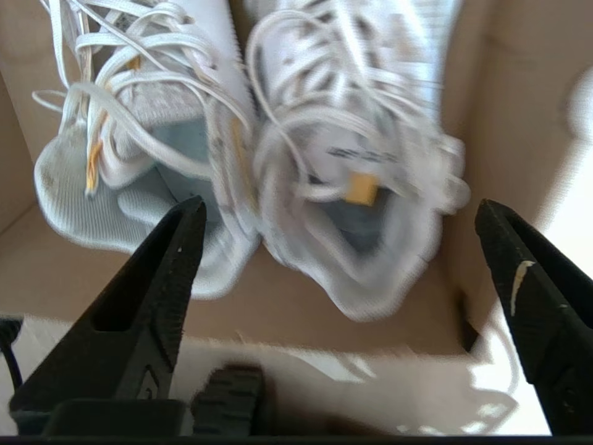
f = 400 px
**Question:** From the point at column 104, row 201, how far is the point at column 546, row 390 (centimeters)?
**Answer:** 17.5 cm.

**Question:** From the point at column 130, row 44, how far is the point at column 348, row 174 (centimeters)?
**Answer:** 10.9 cm.

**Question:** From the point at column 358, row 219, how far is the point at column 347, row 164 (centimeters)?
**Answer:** 4.0 cm.

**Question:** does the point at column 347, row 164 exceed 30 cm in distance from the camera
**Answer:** No.

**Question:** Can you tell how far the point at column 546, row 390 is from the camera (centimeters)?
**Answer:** 8.4 cm.

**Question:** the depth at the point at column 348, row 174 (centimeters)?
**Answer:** 18.2 cm.

